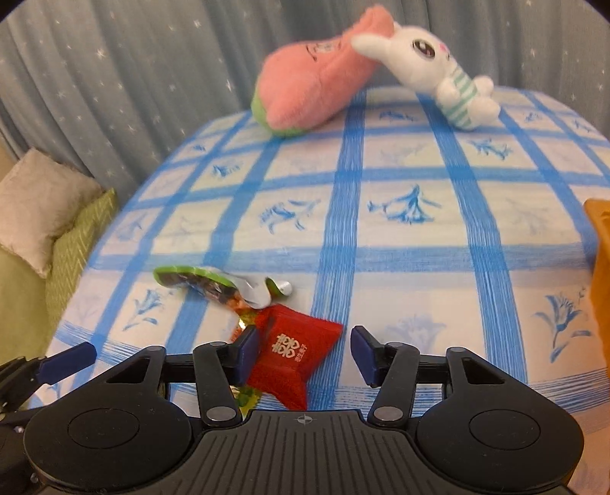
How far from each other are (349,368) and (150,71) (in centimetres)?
77.1

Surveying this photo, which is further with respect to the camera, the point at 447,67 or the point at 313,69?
the point at 313,69

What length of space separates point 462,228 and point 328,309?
0.126 metres

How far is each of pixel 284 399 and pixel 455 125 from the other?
35.7 cm

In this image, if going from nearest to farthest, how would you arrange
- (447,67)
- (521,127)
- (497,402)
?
(497,402) < (447,67) < (521,127)

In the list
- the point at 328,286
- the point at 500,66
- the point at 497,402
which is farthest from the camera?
the point at 500,66

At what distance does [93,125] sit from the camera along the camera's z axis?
0.664m

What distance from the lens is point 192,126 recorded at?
0.652m

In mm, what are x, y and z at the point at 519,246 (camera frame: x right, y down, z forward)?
(168, -14, 176)

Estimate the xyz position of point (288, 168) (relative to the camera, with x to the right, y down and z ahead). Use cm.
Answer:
(-1.9, -11.2, 32.4)

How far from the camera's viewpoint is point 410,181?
0.833 feet

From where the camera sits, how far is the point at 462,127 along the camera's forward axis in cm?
28.8

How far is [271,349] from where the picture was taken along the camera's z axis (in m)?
0.154

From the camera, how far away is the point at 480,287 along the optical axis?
16.9 cm

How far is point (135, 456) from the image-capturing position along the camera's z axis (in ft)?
0.125

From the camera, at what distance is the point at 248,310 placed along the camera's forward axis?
18.9 centimetres

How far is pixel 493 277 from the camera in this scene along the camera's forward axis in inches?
6.70

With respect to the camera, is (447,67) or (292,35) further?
(292,35)

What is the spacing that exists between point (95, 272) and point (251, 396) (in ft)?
0.955

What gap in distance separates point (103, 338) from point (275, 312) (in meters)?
0.198

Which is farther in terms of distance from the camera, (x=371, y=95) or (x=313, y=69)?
(x=371, y=95)

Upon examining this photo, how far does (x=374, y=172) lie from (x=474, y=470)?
0.278 meters

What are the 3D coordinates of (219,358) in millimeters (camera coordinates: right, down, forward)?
(-29, 33, 92)
